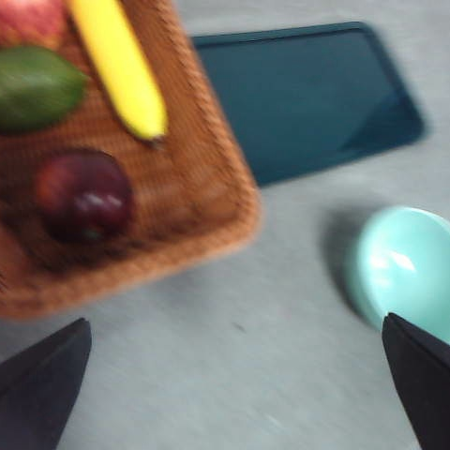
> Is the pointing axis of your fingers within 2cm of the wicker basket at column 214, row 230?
no
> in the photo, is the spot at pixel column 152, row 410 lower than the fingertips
Yes.
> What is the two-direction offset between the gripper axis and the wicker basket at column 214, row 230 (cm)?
The gripper should go 1.9cm left and 4.1cm down.
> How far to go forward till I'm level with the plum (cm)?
15.7cm.
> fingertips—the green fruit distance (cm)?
Roughly 25.3cm.
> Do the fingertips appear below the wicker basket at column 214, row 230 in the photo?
Yes.
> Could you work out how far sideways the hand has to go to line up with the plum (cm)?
My estimate is 10.0cm left.
